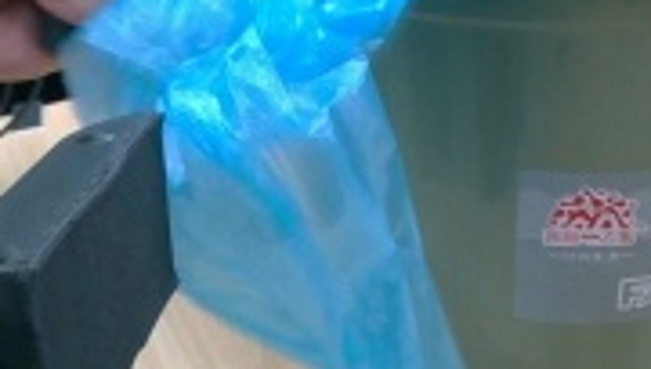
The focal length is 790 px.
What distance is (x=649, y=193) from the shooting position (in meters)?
0.213

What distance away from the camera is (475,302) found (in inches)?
9.80

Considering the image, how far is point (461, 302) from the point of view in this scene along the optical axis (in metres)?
0.252

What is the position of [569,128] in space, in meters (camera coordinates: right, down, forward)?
(0.065, -0.015, 0.205)

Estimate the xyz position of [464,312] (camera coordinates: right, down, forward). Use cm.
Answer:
(4.5, 4.1, 25.4)

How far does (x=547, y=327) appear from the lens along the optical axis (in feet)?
0.801

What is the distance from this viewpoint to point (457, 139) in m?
0.220

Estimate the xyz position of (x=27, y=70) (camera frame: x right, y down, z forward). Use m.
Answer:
(-0.138, -0.054, 0.373)

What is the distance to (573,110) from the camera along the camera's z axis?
20.2 cm

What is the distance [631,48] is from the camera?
0.189 meters

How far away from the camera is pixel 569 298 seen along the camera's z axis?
0.237 meters

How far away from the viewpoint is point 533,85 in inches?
7.89
